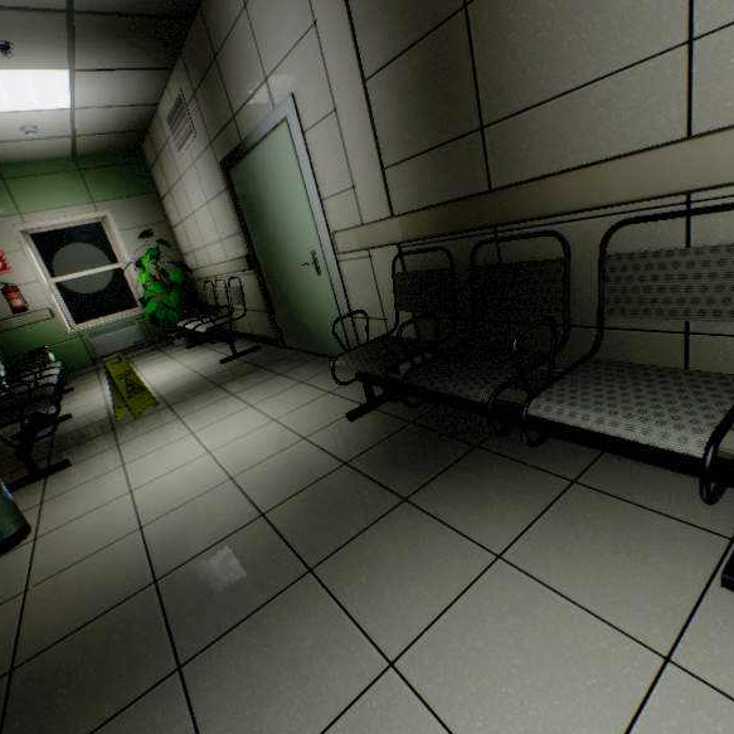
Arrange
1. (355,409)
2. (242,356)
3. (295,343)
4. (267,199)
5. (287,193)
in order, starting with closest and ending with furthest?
(355,409)
(287,193)
(267,199)
(295,343)
(242,356)

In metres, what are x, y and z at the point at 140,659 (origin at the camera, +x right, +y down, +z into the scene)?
(-0.77, 1.00, 1.39)

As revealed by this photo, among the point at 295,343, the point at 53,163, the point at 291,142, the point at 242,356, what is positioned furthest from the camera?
the point at 53,163

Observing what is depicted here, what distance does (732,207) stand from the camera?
1.26 metres

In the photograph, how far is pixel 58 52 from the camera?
11.9ft

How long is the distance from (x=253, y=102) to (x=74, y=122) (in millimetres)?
3447

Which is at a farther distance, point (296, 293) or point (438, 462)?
point (296, 293)

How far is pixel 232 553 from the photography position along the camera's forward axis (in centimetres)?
177

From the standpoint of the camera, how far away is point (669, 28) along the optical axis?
128 centimetres

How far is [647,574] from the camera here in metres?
1.22

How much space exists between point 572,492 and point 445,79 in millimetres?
1992

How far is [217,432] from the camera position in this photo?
3.07m

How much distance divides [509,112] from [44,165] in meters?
7.42

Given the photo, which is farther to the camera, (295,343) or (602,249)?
(295,343)

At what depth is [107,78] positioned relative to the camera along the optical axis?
4.30m

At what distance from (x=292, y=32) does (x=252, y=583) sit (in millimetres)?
3305

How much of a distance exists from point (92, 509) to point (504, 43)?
10.6 ft

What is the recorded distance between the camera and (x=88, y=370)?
6.87 m

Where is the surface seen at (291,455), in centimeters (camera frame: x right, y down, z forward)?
(-46, 54, 246)

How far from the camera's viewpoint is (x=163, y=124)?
5.48 metres

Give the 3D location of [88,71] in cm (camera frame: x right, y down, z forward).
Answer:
(-283, -301, 407)

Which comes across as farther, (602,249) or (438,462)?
(438,462)

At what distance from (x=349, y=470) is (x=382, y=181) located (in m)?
1.78
